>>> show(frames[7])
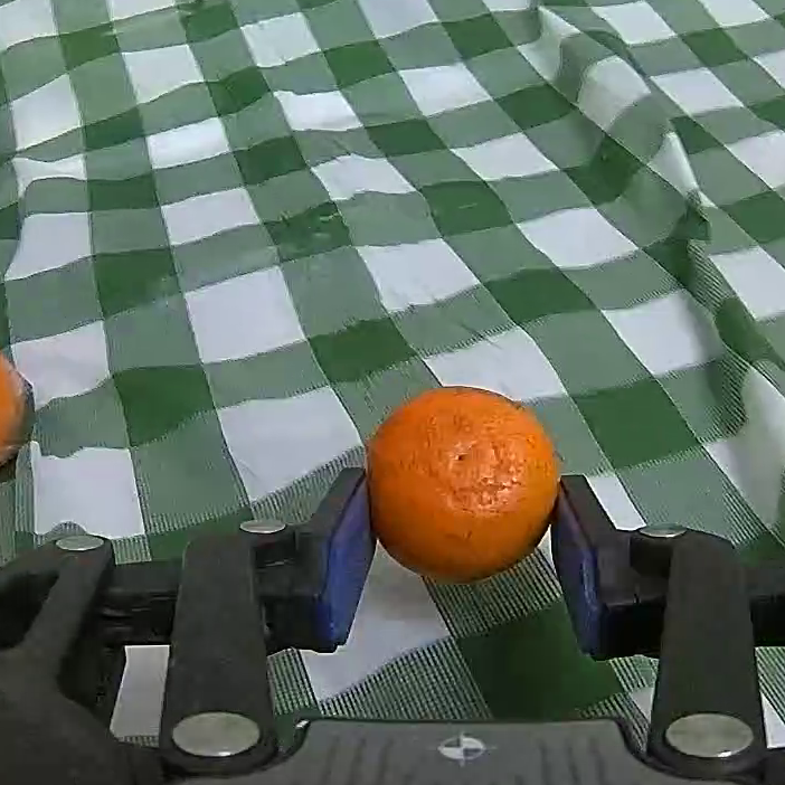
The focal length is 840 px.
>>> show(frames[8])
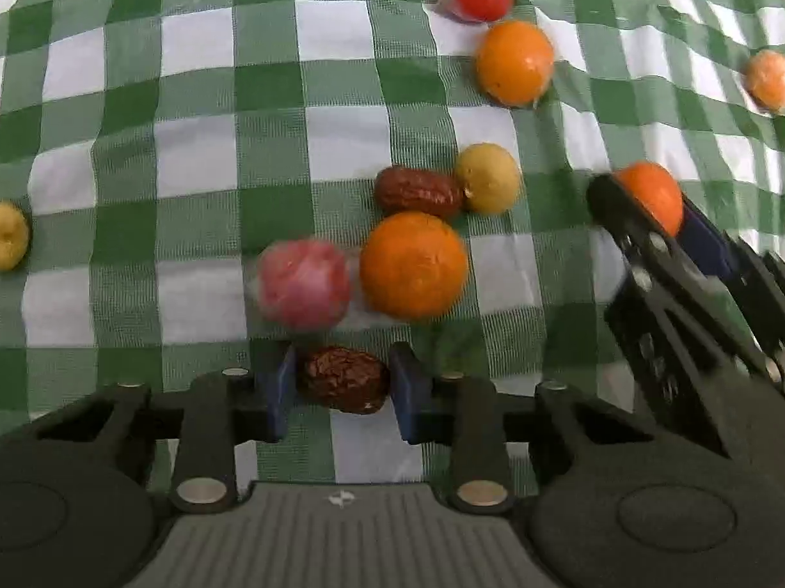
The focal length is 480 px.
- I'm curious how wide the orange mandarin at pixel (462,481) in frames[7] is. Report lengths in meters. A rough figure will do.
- 0.03 meters
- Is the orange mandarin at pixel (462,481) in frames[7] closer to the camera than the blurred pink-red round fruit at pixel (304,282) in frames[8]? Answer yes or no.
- yes
